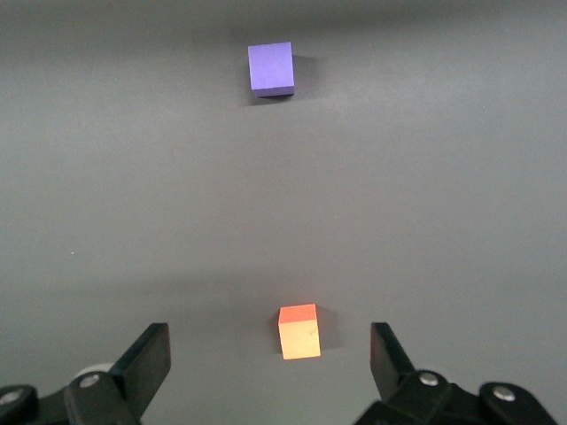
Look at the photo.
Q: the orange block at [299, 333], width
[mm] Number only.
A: 62
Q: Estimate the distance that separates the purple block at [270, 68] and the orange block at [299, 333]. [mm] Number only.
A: 405
